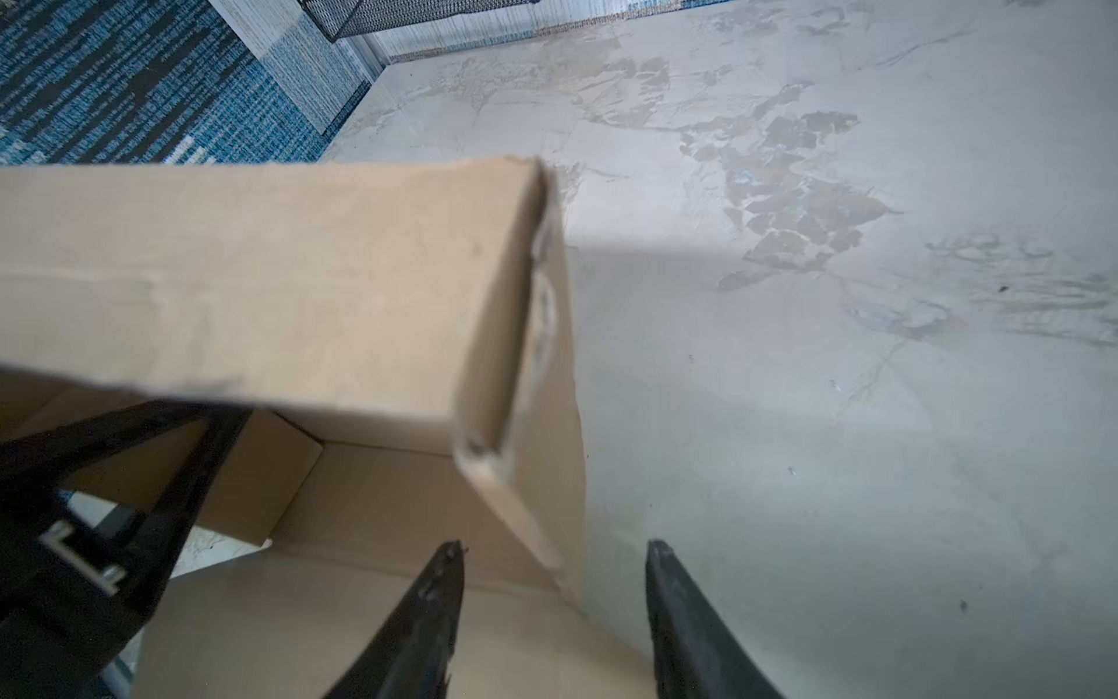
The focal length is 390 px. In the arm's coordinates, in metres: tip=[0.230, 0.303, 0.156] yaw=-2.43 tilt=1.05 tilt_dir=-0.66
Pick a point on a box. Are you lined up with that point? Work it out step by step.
Box: pixel (351, 297)
Going straight down, the gripper lands at: (638, 587)
Offset right in the picture ≈ -0.006 m
Offset up in the picture ≈ 0.029 m
Picture right, in the arm's axes = (cos(yaw), sin(yaw)) = (cos(-2.43), sin(-2.43)) = (-0.757, -0.653)
Picture up, in the arm's axes = (-sin(yaw), cos(yaw)) = (0.653, -0.757)
Move = offset right · picture right + offset up · picture up = -0.006 · (-0.757, -0.653) + 0.029 · (0.653, -0.757) = (0.023, -0.018) m
New position = tip + move = (0.230, 0.303) + (0.023, -0.018) = (0.253, 0.285) m
Distance to move = √(0.023² + (-0.018)²) = 0.029 m
Lined up (within 0.02 m)? 0.029 ≥ 0.02, so no
